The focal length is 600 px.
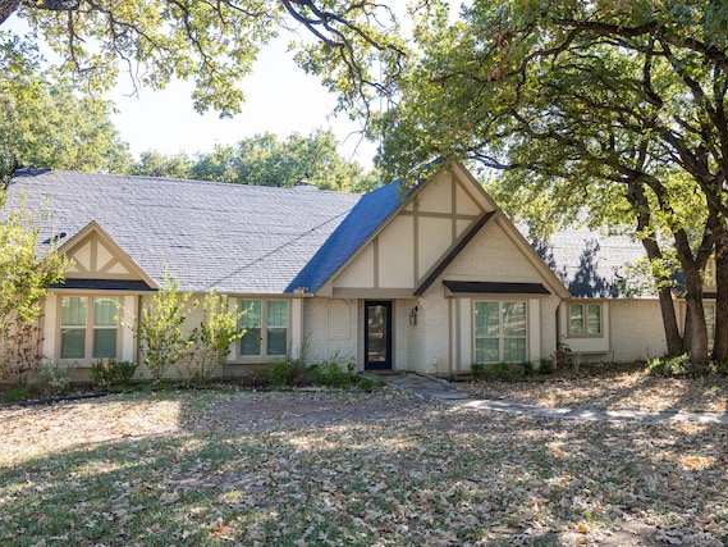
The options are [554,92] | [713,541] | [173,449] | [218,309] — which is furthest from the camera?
[218,309]

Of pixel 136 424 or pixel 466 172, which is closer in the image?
pixel 136 424

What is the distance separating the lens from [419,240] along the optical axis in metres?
17.8

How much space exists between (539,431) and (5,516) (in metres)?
7.81

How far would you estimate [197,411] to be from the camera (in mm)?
11980

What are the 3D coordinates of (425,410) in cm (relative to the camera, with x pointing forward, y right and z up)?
(1249, 127, -283)

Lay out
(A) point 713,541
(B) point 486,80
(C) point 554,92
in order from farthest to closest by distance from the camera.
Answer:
1. (C) point 554,92
2. (B) point 486,80
3. (A) point 713,541

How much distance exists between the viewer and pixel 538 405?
13.2 meters

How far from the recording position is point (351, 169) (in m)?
47.1

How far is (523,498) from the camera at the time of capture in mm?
6447

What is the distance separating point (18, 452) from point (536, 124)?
1362 centimetres

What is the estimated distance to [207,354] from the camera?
1635 centimetres

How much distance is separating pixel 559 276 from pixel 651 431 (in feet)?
37.1

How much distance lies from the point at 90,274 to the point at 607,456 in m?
12.8

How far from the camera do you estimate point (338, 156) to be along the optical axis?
4847 cm

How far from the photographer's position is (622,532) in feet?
18.5

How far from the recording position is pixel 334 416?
11.6 m

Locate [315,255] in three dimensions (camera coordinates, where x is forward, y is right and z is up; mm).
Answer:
(18799, -1513, 558)

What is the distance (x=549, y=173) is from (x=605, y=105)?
2.67m

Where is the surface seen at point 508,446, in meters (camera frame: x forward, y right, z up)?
(8.91, 2.13, -2.55)

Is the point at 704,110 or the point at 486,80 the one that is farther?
the point at 704,110

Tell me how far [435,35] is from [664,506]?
35.5 ft

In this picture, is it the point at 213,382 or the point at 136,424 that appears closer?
the point at 136,424
